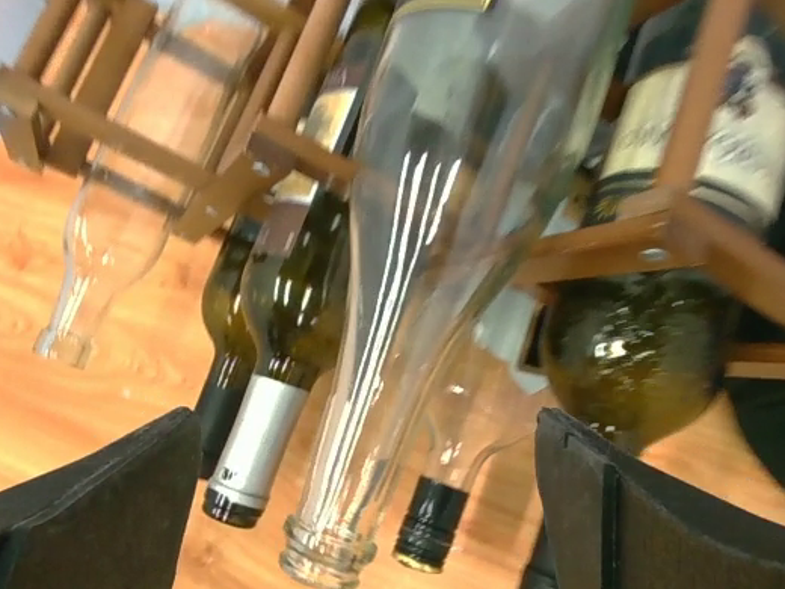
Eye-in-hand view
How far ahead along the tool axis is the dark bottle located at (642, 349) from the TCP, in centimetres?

about 7.5cm

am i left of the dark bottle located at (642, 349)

yes

